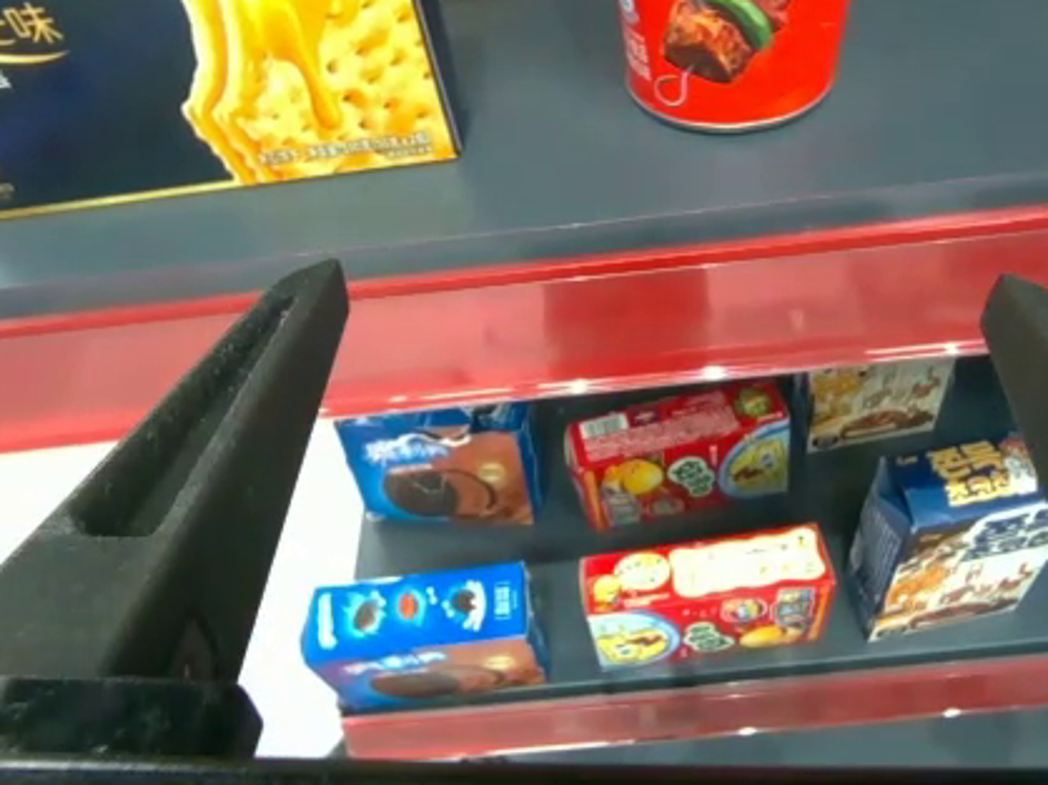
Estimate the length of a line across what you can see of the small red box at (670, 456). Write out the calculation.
Physical size ≈ 14.1 cm
Opposite edges: (575, 477), (788, 431)
Apparent size = √((788 - 575)² + (477 - 431)²) = 218 px
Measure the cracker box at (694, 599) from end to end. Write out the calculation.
Physical size ≈ 14.2 cm
Opposite edges: (588, 615), (834, 579)
Apparent size = √((834 - 588)² + (615 - 579)²) = 249 px
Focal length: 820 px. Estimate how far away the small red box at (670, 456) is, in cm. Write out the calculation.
Depth = focal length × physical size / apparent size = 820 × 14.1 / 218 = 53.0 cm
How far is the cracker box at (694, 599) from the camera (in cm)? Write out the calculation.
Depth = focal length × physical size / apparent size = 820 × 14.2 / 249 = 46.8 cm
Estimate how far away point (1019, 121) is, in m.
0.24
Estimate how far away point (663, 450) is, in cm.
52.5
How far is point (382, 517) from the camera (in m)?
0.59
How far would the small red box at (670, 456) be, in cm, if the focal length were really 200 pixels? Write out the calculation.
Depth = focal length × physical size / apparent size = 200 × 14.1 / 218 = 12.9 cm
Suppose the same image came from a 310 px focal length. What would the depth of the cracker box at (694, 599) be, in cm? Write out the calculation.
Depth = focal length × physical size / apparent size = 310 × 14.2 / 249 = 17.7 cm
